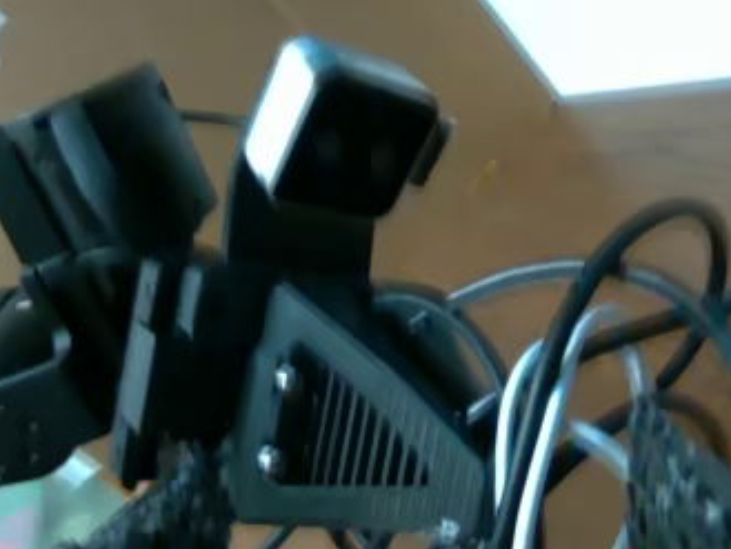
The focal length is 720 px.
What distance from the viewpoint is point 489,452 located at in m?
0.148

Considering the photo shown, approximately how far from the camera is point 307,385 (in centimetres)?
18.0

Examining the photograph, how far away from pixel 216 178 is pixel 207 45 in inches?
6.47

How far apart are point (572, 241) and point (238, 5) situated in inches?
19.74

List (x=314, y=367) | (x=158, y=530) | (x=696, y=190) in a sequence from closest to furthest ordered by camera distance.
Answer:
(x=158, y=530) < (x=314, y=367) < (x=696, y=190)

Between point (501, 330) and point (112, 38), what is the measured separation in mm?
567

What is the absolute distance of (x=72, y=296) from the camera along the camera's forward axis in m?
0.259

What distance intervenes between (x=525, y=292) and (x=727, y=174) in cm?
21.4

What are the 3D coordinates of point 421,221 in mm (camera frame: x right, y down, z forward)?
(79, -76, 1012)

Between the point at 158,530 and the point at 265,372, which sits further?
the point at 265,372

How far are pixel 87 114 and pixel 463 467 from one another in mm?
172

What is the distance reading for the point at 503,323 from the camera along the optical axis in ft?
2.297

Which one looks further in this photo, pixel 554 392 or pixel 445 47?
pixel 445 47

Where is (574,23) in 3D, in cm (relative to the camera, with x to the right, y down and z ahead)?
(25.7, -30.9, 85.8)

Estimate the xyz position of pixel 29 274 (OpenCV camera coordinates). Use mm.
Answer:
(-119, 0, 262)

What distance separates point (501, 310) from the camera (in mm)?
718

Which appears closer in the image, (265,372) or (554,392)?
(554,392)

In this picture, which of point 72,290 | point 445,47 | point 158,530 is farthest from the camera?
point 445,47

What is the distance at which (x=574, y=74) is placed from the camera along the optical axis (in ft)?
3.104

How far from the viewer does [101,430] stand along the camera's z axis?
26.5 cm

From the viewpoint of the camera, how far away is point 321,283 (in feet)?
0.658

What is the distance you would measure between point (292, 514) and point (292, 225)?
0.254 feet

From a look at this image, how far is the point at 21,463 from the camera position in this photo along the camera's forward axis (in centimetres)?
26.9
